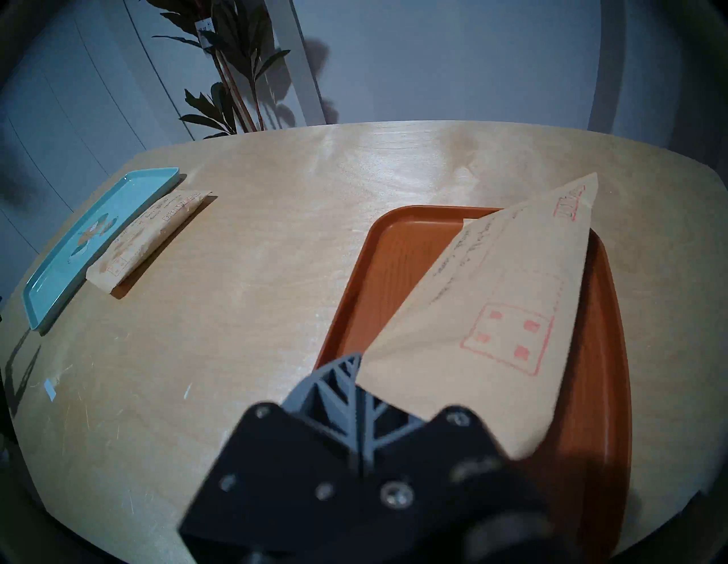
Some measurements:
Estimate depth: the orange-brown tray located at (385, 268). 210 mm
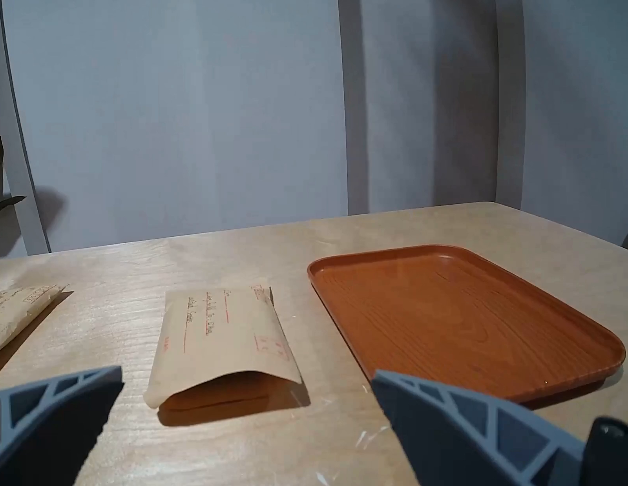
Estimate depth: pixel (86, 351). 268 mm
